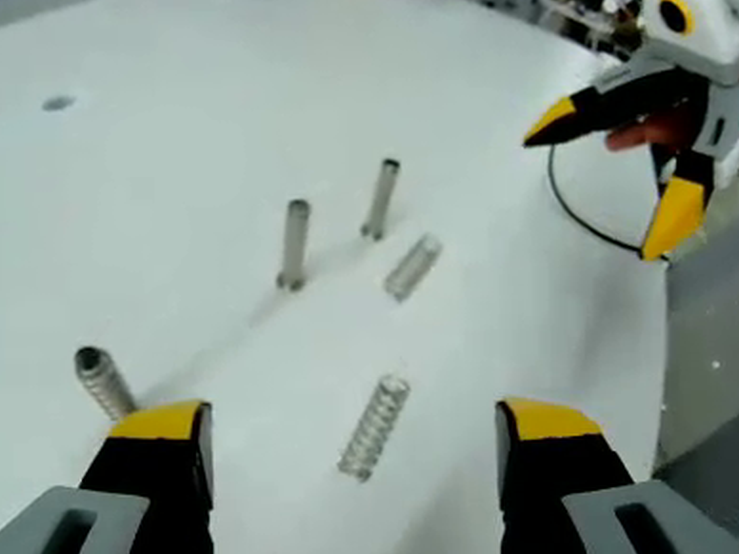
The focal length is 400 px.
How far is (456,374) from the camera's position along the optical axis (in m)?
0.215

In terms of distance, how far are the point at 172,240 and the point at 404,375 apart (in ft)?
0.527

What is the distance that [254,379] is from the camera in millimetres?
188

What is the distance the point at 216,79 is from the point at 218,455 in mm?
394

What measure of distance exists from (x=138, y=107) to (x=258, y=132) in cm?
13.4

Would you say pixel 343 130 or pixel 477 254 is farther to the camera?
pixel 343 130

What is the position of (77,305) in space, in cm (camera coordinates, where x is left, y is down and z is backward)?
(16.1, 2.2, -18.3)

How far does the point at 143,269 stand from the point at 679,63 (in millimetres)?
362

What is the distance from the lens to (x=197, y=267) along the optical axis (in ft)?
0.733

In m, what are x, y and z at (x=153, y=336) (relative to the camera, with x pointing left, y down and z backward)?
(0.111, 0.034, -0.188)

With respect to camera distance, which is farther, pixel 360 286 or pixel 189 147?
pixel 189 147

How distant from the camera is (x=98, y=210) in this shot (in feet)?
0.756

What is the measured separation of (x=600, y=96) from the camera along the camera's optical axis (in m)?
0.225

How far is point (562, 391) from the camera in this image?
218mm

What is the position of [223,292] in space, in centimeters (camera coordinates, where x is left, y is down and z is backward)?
(8.1, 1.0, -21.7)

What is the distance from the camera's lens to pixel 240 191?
0.904ft

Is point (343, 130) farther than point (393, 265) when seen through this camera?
Yes

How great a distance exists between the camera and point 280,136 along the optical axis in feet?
1.099

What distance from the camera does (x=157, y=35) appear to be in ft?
1.540

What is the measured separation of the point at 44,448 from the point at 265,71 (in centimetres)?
44.3

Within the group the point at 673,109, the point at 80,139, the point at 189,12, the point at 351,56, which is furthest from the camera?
the point at 189,12

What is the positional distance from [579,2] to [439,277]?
5.396 metres

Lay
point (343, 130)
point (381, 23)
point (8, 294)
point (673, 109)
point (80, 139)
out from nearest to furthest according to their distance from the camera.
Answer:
point (8, 294)
point (673, 109)
point (80, 139)
point (343, 130)
point (381, 23)
